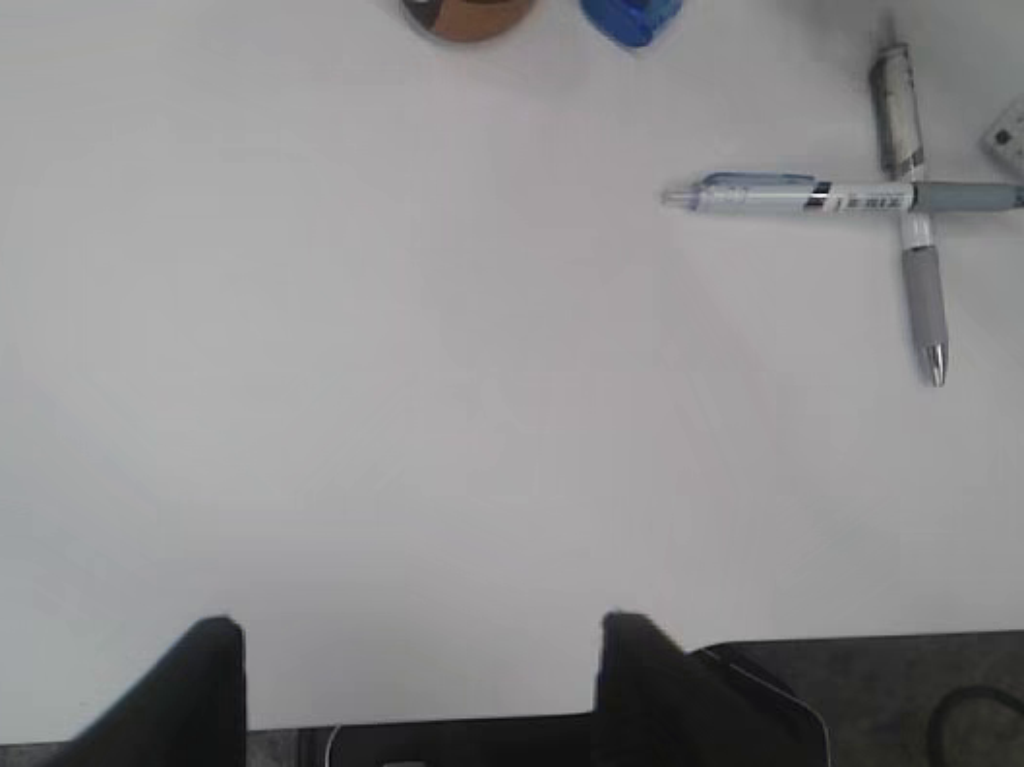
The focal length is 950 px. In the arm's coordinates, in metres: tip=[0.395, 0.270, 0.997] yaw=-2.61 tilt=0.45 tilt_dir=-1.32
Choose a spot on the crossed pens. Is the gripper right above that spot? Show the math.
Crossed pens: at (901, 192)
Spot straight below the gripper: (331, 557)
Offset right in the picture ≈ 0.216 m
Offset up in the picture ≈ 0.141 m
Picture right, in the arm's axes = (cos(yaw), sin(yaw)) = (cos(-2.61), sin(-2.61)) = (-0.862, -0.507)
Picture up, in the arm's axes = (-sin(yaw), cos(yaw)) = (0.507, -0.862)
Move = offset right · picture right + offset up · picture up = 0.216 · (-0.862, -0.507) + 0.141 · (0.507, -0.862) = (-0.115, -0.231) m
Target = tip + move = (0.395, 0.270) + (-0.115, -0.231) = (0.280, 0.039) m
Distance to move = √((-0.115)² + (-0.231)²) = 0.258 m
Lined up (within 0.02 m)? 0.258 ≥ 0.02, so no
